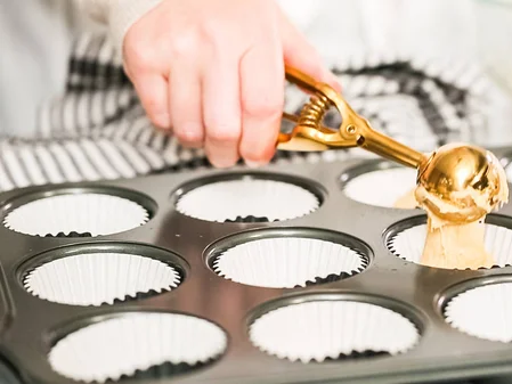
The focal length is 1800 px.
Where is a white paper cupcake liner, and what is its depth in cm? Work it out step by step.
Position in the image: (332, 331)
Edge pixels: (250, 332), (417, 329)
Size in pixels = √((417 − 250)² + (332 − 329)²) = 167 px
Actual size ≈ 6.7 cm
Distance = focal length × actual size / size in pixels = 1800 × 6.7 / 167 = 72.2 cm
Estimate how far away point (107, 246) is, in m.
0.789
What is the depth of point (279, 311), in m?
0.729
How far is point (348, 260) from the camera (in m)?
0.795
